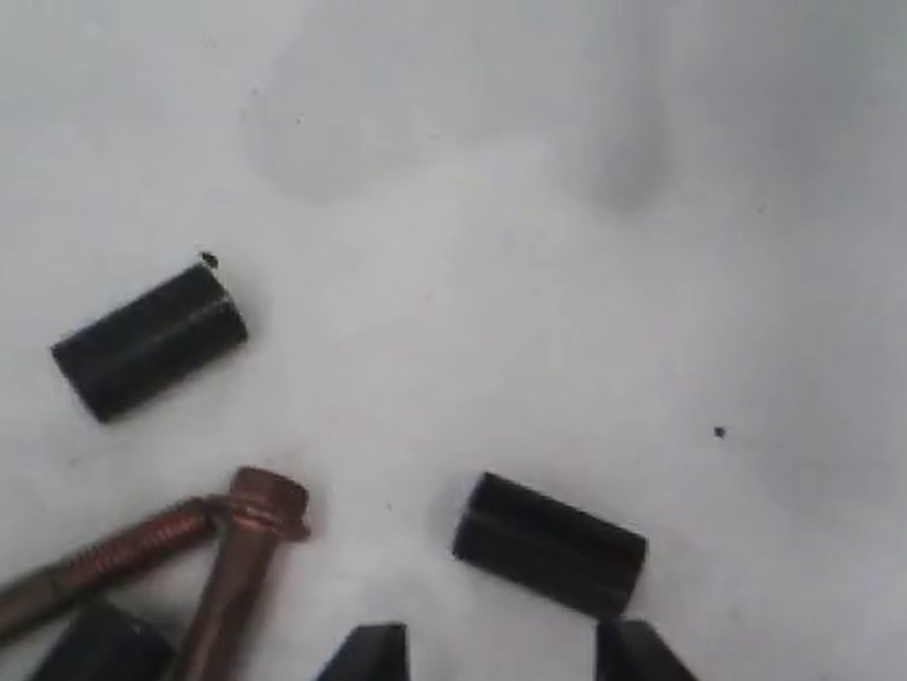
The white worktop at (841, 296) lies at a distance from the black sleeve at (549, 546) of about 94 mm.
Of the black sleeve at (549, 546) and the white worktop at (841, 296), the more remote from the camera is the white worktop.
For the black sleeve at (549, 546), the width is 17 mm.
